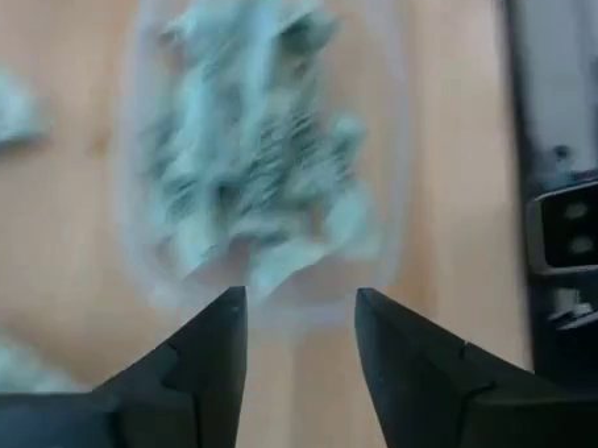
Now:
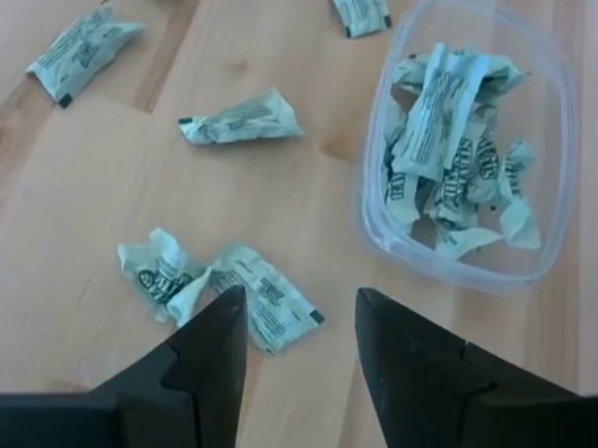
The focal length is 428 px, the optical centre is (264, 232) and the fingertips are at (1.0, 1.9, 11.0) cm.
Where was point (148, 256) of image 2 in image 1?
out of view
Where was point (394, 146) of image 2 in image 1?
[165, 145]
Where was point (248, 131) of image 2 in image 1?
out of view
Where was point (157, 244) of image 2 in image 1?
out of view
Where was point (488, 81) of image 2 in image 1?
[290, 33]
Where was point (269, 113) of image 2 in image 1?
out of view
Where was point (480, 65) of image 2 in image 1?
[265, 17]
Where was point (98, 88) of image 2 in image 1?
out of view
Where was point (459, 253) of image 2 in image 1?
[275, 283]
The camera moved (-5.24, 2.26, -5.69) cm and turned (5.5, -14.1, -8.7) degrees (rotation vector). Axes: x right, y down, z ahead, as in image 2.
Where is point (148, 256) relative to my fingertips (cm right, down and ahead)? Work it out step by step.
Match in image 1: out of view, so can't triangulate
Depth ≈ 18.7 cm
Right of the camera = (x - centre x) · depth / focal length = (148 - 264) · 18.7 / 428 = -5.1 cm
Down from the camera = (y - centre y) · depth / focal length = (256 - 232) · 18.7 / 428 = 1.0 cm
Offset = (right, down, depth) - fingertips = (-5.1, 1.0, 18.7) - (1.0, 1.9, 11.0) = (-6.1, -0.9, 7.7) cm
Between the fingers? no
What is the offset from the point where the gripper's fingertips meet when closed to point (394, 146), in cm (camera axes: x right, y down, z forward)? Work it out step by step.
Match in image 1: (165, 145)
Lens distortion: small
Corrected for the turn = (165, 145) rotated by (-5.5, 14.1, 8.7) degrees = (283, 183)
Parallax in x = 283 - 394 = -111 px
Pixels from centre = 283 - 264 = 19 px
Depth = (focal length · move right - pixels from centre · move ahead) / parallax = (428 · (-5.24) - 19 · (-5.69)) / (-111) = (-2242.72 - (-108.11)) / (-111) = -2134.61 / (-111) = 19.2 cm
Right of the camera = (x - centre x) · depth / focal length = (394 - 264) · 19.2 / 428 = 5.8 cm
Down from the camera = (y - centre y) · depth / focal length = (146 - 232) · 19.2 / 428 = -3.9 cm
Offset = (right, down, depth) - fingertips = (5.8, -3.9, 19.2) - (1.0, 1.9, 11.0) = (4.8, -5.8, 8.2) cm
Between the fingers? no
